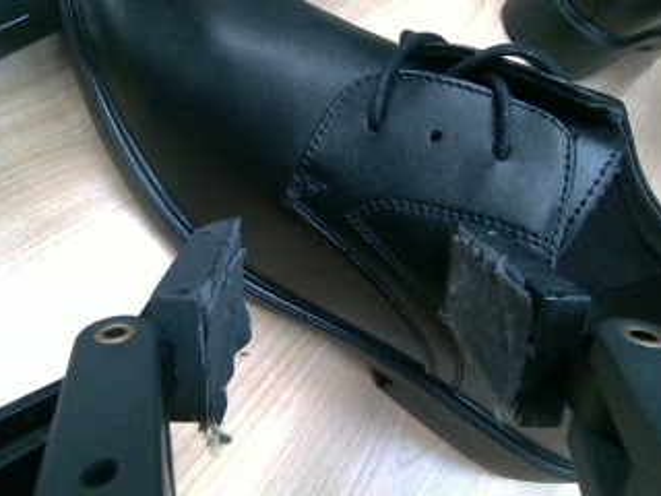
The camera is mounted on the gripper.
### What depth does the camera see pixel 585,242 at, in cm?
Maybe 17.2 cm.

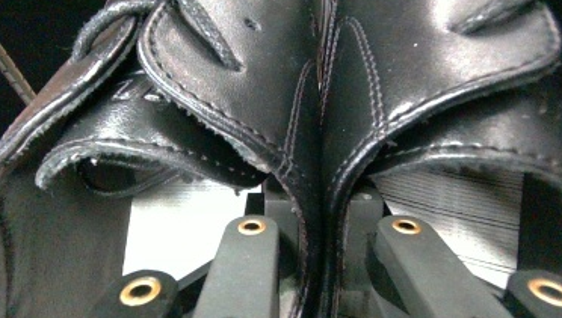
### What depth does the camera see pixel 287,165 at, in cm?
Maybe 8.0 cm.

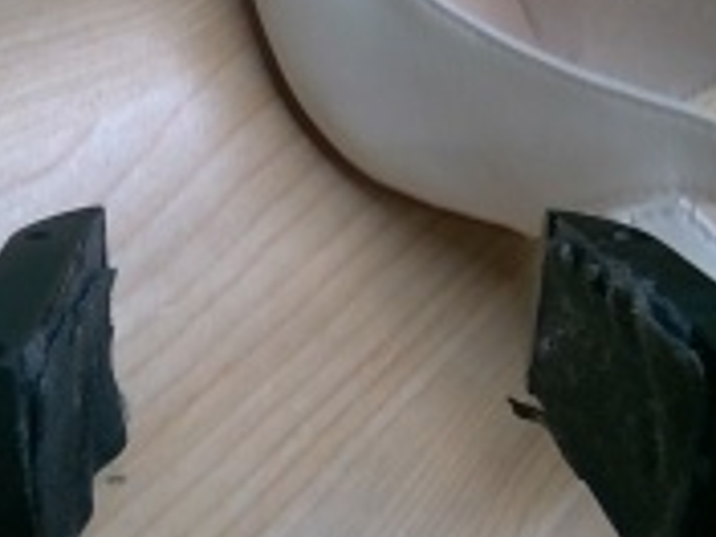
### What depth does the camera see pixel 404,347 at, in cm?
Maybe 18.3 cm.

